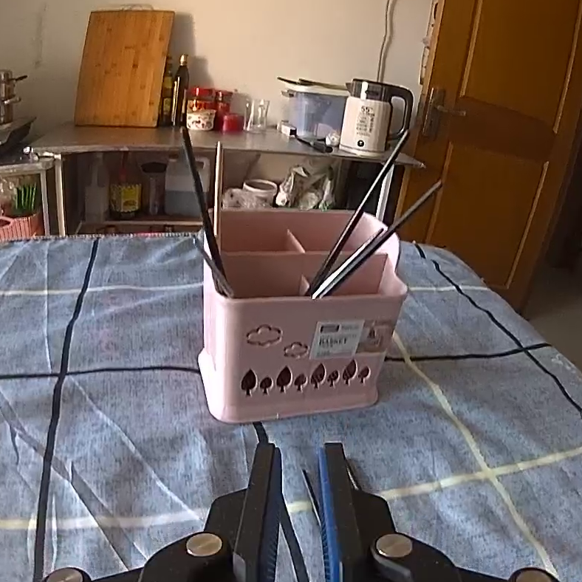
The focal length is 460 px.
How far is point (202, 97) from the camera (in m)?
1.41
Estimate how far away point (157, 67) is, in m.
1.30
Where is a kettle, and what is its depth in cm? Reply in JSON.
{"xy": [368, 106], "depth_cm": 121.9}
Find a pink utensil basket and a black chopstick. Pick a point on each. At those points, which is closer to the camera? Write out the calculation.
Pink utensil basket: at (282, 353), depth ≈ 33.3 cm
Black chopstick: at (377, 240), depth ≈ 29.5 cm
Depths: 29.5 < 33.3
Answer: black chopstick
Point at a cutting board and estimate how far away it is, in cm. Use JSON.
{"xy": [118, 90], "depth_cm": 130.8}
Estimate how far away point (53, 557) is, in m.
0.22
